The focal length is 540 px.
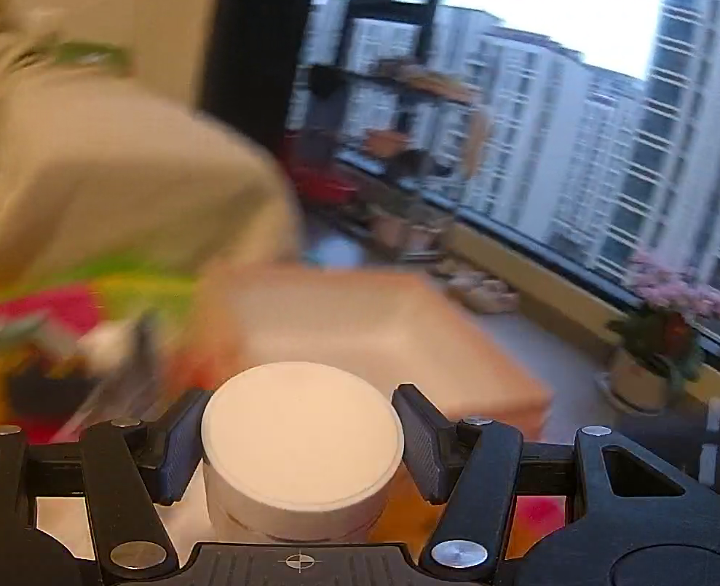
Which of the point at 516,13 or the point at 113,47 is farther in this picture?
the point at 516,13

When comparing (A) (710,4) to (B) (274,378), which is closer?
(B) (274,378)

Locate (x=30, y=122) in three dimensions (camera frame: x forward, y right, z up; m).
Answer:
(0.483, -0.346, 0.179)

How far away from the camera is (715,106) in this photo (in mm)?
1808

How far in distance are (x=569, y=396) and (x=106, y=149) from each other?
165.5 centimetres

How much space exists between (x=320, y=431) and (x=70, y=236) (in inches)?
16.50

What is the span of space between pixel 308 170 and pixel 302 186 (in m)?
0.10

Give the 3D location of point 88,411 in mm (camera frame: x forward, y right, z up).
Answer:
(268, -147, -67)

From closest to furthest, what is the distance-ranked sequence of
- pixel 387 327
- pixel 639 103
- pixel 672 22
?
1. pixel 387 327
2. pixel 672 22
3. pixel 639 103

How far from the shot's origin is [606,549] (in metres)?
0.06

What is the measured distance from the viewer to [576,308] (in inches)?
85.72

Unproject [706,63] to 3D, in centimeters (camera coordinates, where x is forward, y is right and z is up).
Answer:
(178.9, 147.0, 91.0)

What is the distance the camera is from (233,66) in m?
0.91

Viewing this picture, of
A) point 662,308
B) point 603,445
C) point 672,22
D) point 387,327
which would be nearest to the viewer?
point 603,445

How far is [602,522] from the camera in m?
0.07

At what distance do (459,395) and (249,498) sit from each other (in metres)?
0.35

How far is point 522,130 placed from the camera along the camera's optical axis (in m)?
2.55

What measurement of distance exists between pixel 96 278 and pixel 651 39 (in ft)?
7.80

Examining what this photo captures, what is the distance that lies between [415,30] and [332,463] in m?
3.02

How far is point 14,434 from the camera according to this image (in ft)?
0.27

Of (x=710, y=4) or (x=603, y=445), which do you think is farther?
(x=710, y=4)

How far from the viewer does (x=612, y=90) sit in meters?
2.17

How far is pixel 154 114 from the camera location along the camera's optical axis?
61.9 cm
